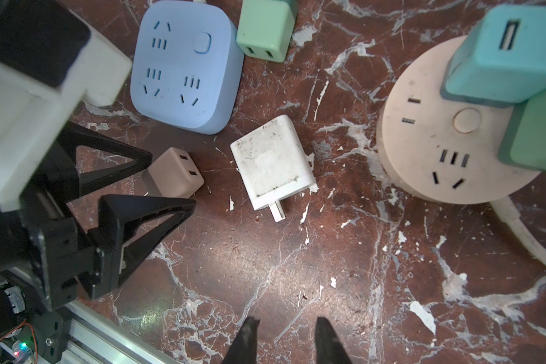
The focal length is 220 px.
Prompt: Which of the round beige socket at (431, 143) and the blue socket block has the smaller distance to the fingertips?
Response: the round beige socket

Prompt: From the wrist camera view, is the tan plug on the gripper's left side?
Response: yes

Prompt: The white charger: lateral and vertical shift needed to align the TCP? Roughly is fine.
Response: 0.01 m to the left; 0.03 m up

Prompt: How far across, left or right, is the teal adapter from the jaws? Roughly is fine.
Response: 0.11 m to the right

